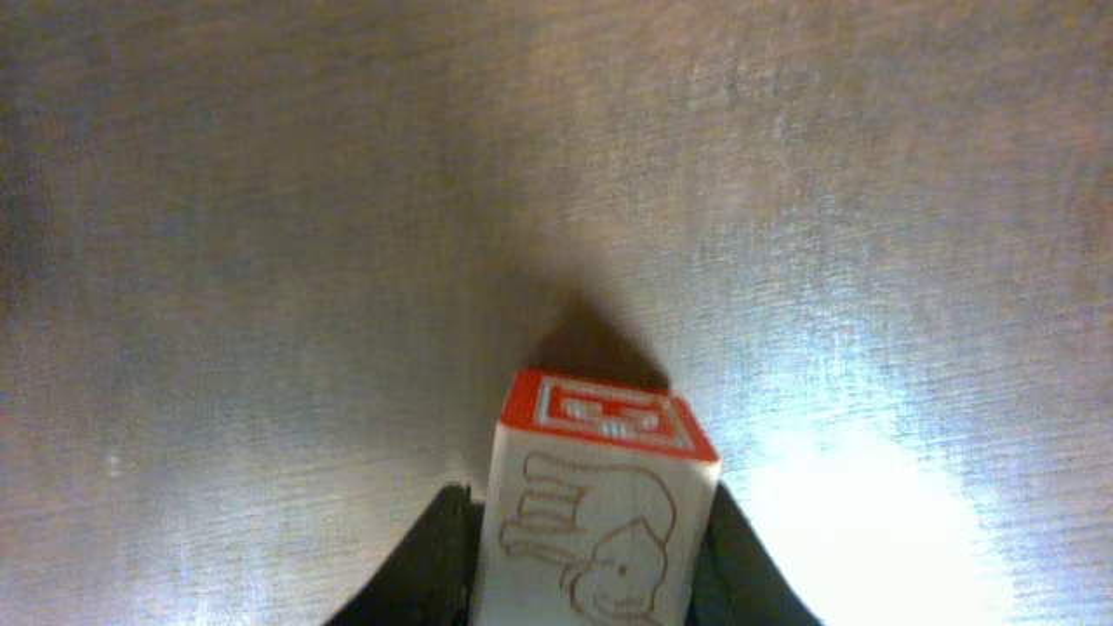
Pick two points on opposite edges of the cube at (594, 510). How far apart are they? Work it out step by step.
True size ~ 2.9 cm
Edge pixels: (488, 495), (705, 527)
Size in the image = sqrt((705 - 488)**2 + (527 - 495)**2) = 219 px
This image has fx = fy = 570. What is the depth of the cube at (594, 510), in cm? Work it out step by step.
Distance from the camera = focal length * true size / size in the image = 570 * 2.9 / 219 = 7.5 cm
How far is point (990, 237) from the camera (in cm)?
9.9
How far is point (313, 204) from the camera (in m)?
0.10
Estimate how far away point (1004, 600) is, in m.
0.11
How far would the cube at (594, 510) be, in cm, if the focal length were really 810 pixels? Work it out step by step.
Distance from the camera = focal length * true size / size in the image = 810 * 2.9 / 219 = 10.7 cm
